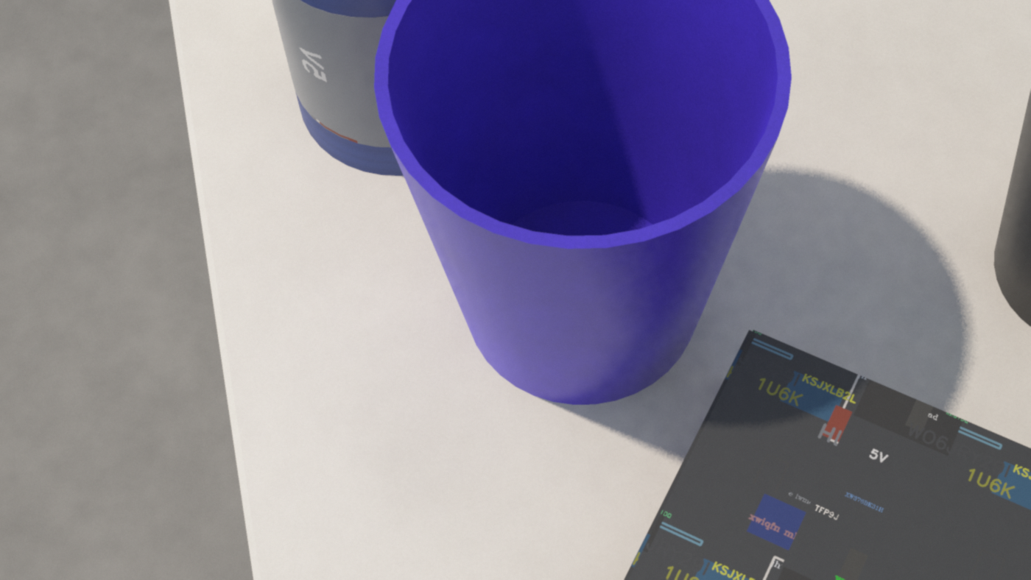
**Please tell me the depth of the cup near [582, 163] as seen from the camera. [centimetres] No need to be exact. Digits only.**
47

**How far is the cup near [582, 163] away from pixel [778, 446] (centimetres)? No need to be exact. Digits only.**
10

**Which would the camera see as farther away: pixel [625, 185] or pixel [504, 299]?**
pixel [625, 185]

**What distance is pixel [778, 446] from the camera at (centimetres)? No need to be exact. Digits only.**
41

